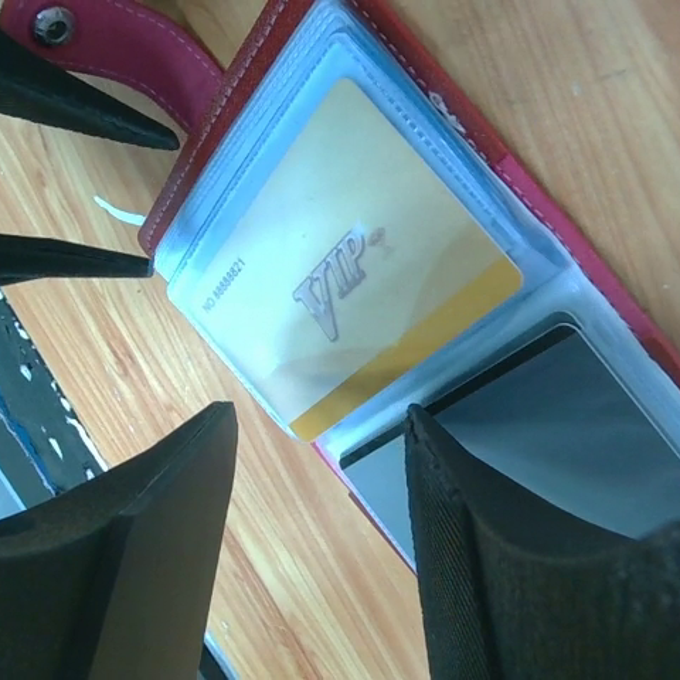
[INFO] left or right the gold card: right
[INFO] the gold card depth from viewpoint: 13.6 cm
